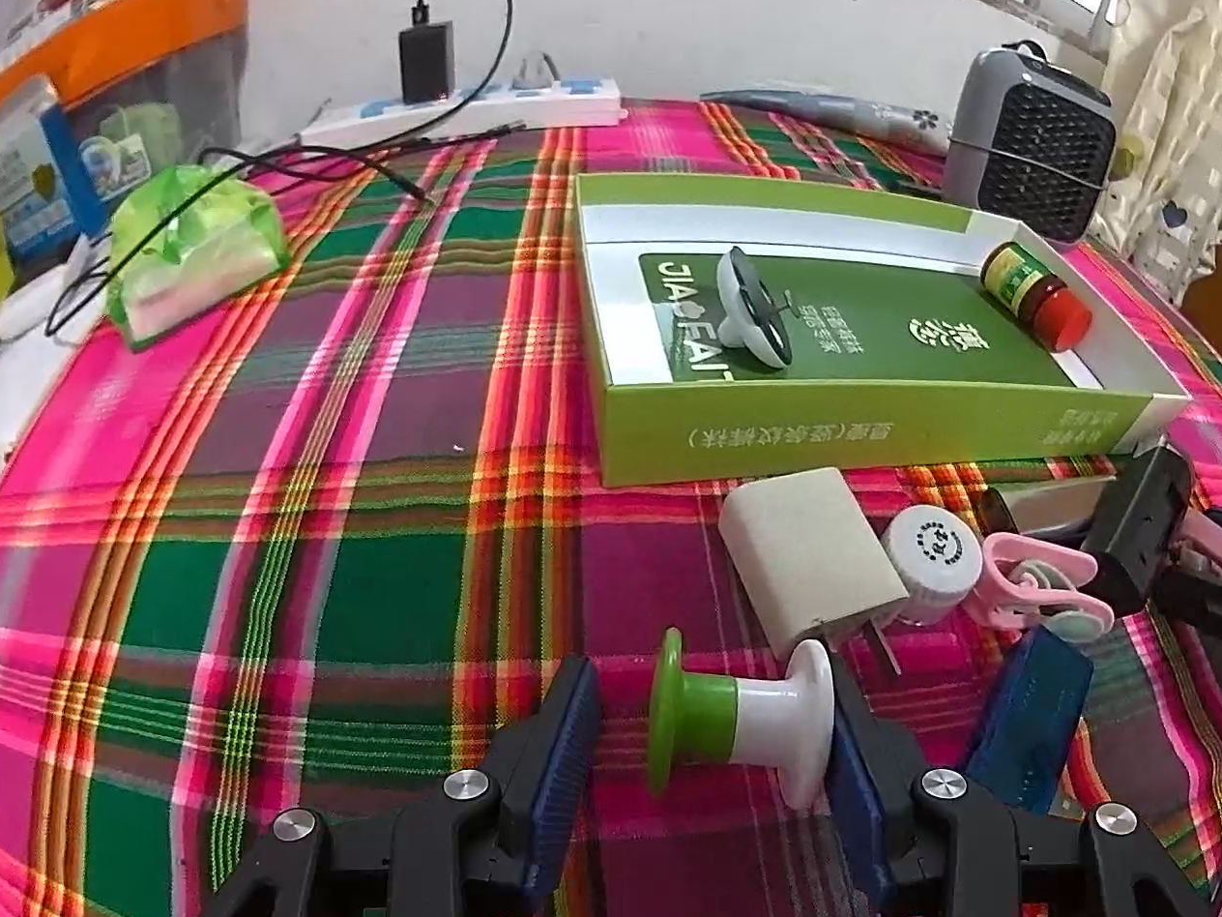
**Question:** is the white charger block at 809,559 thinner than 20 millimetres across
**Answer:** no

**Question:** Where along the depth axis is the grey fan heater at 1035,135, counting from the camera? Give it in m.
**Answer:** 0.262 metres or so.

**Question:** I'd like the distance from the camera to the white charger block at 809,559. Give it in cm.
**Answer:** It's about 13.1 centimetres away.

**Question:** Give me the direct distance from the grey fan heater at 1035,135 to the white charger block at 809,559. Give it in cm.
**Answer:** Roughly 32.5 centimetres in a straight line.

